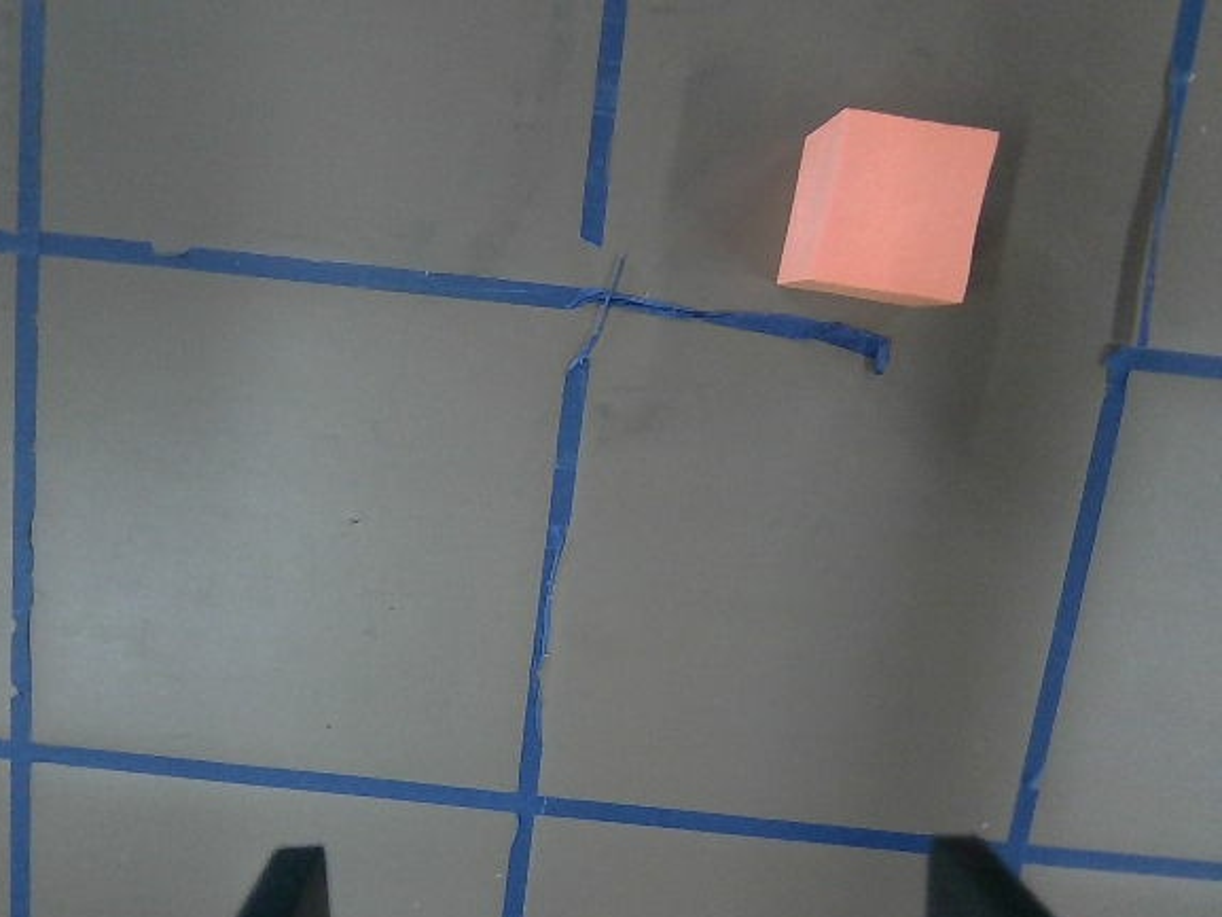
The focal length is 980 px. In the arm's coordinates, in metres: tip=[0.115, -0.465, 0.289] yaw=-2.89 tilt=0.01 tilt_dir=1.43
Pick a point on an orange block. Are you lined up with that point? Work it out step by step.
Orange block: pixel (890, 191)
Spot straight below the gripper: (583, 563)
Offset right in the image: about 0.115 m
Offset up in the image: about 0.149 m
Image right, in the arm's axes = (cos(yaw), sin(yaw)) = (cos(-2.89), sin(-2.89)) = (-0.969, -0.249)
Image up, in the arm's axes = (-sin(yaw), cos(yaw)) = (0.249, -0.969)
Move = offset right * image right + offset up * image up = 0.115 * (-0.969, -0.249) + 0.149 * (0.249, -0.969) = (-0.074, -0.173) m
Goal = tip + move = (0.115, -0.465) + (-0.074, -0.173) = (0.041, -0.638) m
Length of the move = sqrt((-0.074)^2 + (-0.173)^2) = 0.188 m
Lined up (within 0.02 m)? 0.188 >= 0.02, so no
